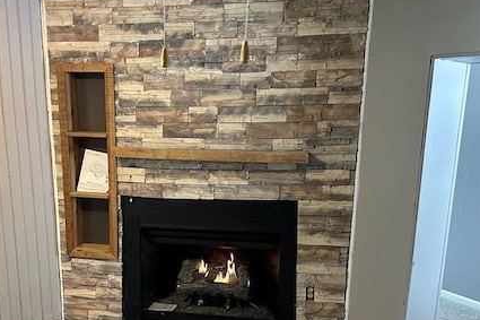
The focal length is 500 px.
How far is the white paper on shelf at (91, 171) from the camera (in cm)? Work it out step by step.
Endpoints: (92, 149), (92, 193)
Real size ≈ 27.6 cm
Size in the image = 193 − 149 = 44 px
Depth = focal length × real size / size in the image = 500 × 27.6 / 44 = 313.6 cm
